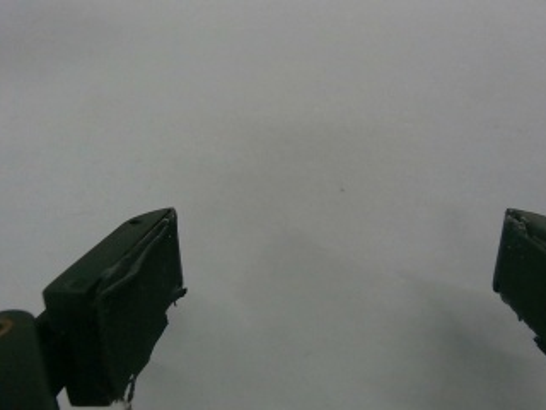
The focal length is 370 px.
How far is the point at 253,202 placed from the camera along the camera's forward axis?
140 mm

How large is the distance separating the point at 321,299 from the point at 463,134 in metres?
0.092

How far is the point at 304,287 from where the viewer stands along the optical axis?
122mm

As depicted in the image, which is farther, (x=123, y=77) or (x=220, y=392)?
(x=123, y=77)

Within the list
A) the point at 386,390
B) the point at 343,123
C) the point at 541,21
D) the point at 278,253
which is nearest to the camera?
the point at 386,390

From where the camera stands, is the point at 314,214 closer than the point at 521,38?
Yes

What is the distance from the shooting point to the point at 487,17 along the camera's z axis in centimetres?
18.5

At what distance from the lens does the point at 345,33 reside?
0.187 meters

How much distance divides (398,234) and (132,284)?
0.091 m

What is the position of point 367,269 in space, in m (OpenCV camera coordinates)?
(0.032, 0.022, 0.123)

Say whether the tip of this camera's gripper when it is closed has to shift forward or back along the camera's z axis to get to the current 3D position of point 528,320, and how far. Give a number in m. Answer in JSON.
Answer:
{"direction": "back", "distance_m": 0.034}

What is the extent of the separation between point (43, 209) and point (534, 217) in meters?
0.162

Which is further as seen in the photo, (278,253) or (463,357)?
(278,253)

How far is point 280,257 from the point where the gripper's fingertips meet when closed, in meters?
0.026

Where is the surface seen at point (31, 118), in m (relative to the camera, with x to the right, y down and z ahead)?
(-0.107, -0.038, 0.174)

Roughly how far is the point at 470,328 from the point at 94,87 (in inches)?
7.31

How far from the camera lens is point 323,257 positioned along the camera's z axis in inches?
5.00

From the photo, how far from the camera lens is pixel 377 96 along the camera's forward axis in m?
0.163

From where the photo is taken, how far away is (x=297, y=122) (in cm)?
15.9

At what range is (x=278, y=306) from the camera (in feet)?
0.393

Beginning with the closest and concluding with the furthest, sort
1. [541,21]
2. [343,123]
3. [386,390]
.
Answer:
[386,390]
[343,123]
[541,21]

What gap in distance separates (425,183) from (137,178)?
0.369 ft

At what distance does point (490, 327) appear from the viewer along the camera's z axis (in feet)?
0.361

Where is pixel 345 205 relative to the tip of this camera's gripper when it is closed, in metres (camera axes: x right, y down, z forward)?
(0.009, -0.006, 0.025)

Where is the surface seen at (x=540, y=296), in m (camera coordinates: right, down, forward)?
(0.056, 0.019, 0.073)

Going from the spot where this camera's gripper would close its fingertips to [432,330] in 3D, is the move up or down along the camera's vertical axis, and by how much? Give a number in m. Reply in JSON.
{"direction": "down", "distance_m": 0.033}

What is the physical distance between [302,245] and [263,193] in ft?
0.085
